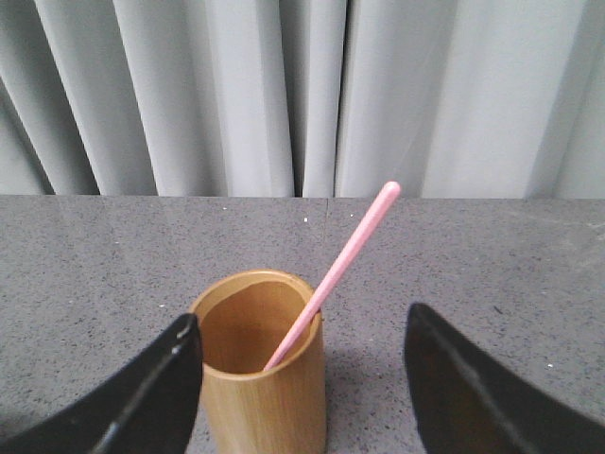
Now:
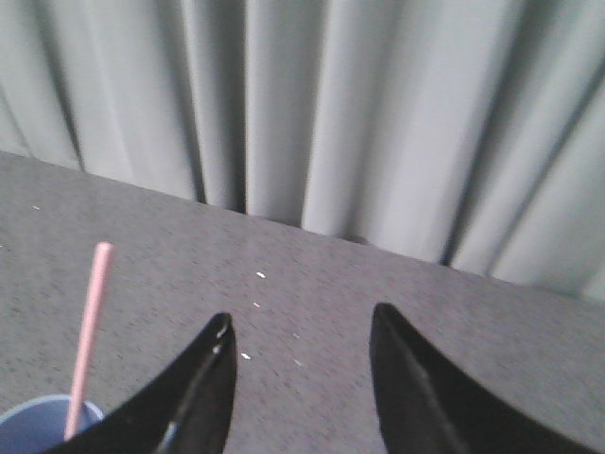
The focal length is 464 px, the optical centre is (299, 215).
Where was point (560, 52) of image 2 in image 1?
out of view
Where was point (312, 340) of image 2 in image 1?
[168, 283]
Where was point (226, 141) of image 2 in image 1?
[57, 123]
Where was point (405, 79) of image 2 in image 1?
[207, 26]
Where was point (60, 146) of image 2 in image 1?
out of view
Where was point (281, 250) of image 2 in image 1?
[135, 217]
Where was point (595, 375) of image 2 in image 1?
[421, 250]
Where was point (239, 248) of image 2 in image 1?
[91, 224]
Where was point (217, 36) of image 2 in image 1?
[15, 15]
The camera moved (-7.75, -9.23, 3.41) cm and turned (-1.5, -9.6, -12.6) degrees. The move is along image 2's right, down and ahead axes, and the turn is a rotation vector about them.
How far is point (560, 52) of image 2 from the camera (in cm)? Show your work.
Match in image 1: out of view, so can't triangulate
Depth ~ 40.5 cm
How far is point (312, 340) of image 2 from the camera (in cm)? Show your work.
Match in image 1: (168, 283)
Lens distortion: small
Without the rotation = (168, 283) rotated by (1.5, 9.6, 12.6) degrees = (239, 248)
Shift in y = 248 - 340 = -92 px
Pixels from centre = 248 - 215 = 33 px
Depth = (focal length * move down - pixels from centre * move ahead) / shift = (464 * (-9.23) - 33 * 3.41) / (-92) = (-4282.72 - 112.53) / (-92) = -4395.25 / (-92) = 47.8 cm
